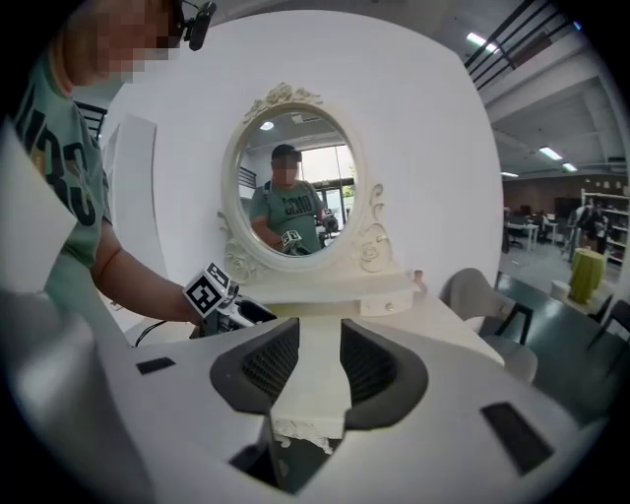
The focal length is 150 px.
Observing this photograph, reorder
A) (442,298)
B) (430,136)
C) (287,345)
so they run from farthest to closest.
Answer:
1. (442,298)
2. (430,136)
3. (287,345)

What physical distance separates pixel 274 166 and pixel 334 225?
1.055ft

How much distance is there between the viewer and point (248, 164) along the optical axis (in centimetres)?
51.0

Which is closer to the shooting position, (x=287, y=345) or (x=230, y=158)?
(x=287, y=345)

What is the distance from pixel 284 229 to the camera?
0.547m

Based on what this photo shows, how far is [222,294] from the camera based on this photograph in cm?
22.3

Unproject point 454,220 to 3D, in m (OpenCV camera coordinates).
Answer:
(0.541, -0.107, 0.466)

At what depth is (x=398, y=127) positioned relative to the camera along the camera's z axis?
405 millimetres

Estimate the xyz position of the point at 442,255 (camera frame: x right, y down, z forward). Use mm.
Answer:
(499, 31, 497)

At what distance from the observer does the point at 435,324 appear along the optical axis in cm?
33.4

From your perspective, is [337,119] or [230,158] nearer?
[337,119]

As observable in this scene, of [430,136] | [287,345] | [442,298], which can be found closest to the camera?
[287,345]

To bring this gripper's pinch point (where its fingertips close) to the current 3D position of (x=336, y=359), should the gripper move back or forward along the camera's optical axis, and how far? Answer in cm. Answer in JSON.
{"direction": "forward", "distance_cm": 19.8}

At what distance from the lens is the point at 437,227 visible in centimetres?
47.5

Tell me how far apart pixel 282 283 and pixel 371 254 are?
355 millimetres

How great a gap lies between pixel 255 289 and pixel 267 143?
0.575m

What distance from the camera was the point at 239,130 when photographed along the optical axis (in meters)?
0.441

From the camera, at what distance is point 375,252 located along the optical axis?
0.502 metres

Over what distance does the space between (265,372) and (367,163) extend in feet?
1.786

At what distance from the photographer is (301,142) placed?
0.484 metres

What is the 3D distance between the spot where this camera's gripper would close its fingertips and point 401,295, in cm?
41.2

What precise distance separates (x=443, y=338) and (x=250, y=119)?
3.065ft

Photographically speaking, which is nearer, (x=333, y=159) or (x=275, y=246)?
(x=333, y=159)

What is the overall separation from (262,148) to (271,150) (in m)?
0.039

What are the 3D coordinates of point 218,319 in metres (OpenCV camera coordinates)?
(-0.183, 0.130, 0.225)

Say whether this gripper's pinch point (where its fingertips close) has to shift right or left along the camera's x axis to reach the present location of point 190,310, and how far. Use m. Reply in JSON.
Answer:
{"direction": "left", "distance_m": 0.234}

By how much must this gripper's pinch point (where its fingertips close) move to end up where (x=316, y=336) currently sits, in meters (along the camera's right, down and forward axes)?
(0.001, 0.204, 0.288)
